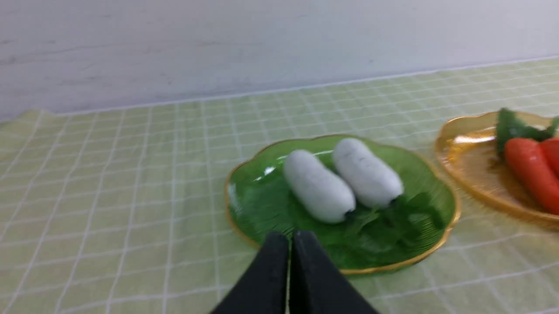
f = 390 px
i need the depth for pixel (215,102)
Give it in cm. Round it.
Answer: 74 centimeters from the camera.
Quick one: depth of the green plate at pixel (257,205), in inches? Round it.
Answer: Looks like 18 inches.
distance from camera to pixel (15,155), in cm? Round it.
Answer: I'd say 59 centimeters.
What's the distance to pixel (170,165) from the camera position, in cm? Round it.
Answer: Roughly 55 centimeters from the viewpoint.
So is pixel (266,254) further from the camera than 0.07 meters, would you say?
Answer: Yes.
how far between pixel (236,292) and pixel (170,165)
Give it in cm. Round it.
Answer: Roughly 49 centimeters in a straight line.
